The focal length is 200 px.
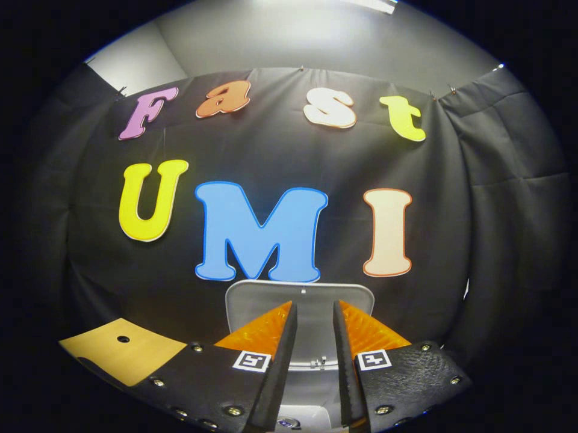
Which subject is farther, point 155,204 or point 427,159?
point 427,159

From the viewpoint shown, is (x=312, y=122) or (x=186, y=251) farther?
(x=312, y=122)

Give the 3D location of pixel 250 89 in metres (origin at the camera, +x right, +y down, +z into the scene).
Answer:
(-0.168, -0.534, 0.559)

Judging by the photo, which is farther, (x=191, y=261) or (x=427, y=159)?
(x=427, y=159)

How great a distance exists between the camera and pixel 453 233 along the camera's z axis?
0.495m

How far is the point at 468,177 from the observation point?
48.4 cm

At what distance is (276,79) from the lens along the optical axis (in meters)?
0.571

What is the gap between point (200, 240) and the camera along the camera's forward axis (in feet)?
1.600

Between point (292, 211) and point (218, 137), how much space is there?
356 millimetres

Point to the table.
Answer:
[116, 354]

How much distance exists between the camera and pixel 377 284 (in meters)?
0.495

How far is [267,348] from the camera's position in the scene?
88 mm

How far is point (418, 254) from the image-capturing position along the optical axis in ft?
1.660

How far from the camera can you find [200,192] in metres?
0.501

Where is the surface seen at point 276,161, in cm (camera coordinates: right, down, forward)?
(-4.0, -17.7, 52.7)

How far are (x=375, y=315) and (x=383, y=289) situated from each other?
4.09 inches

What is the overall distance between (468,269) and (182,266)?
0.974m

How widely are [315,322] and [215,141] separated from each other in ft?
1.929
